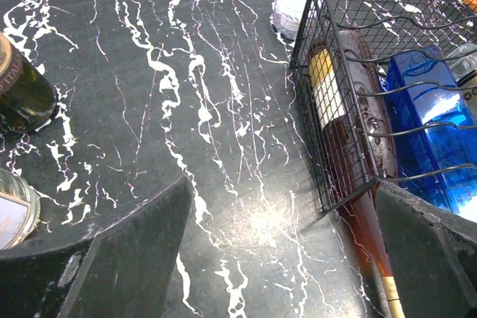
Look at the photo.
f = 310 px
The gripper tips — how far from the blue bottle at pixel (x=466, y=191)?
about 9.6 in
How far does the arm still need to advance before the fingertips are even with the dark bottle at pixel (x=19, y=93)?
about 5.4 in
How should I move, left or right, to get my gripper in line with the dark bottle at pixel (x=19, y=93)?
left
